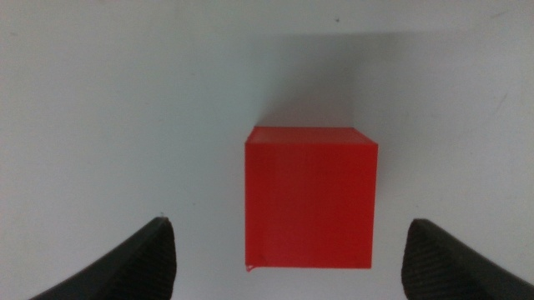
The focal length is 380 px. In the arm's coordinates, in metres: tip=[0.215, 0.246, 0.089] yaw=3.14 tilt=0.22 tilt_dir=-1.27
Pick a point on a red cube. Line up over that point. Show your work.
Red cube: pixel (309, 198)
Going straight down, the gripper lands at: (289, 218)
Error right in the image ≈ 0.008 m
Error up in the image ≈ 0.008 m
Image right, in the arm's axes = (cos(yaw), sin(yaw)) = (cos(3.14), sin(3.14)) = (-1.000, 0.002)
Image up, in the arm's axes = (-sin(yaw), cos(yaw)) = (-0.002, -1.000)
Move = error right × image right + error up × image up = 0.008 × (-1.000, 0.002) + 0.008 × (-0.002, -1.000) = (-0.008, -0.008) m
New position = tip + move = (0.215, 0.246) + (-0.008, -0.008) = (0.207, 0.238) m
Length of the move = √((-0.008)² + (-0.008)²) = 0.011 m
Lined up to begin with (within 0.02 m)? 0.011 < 0.02, so yes
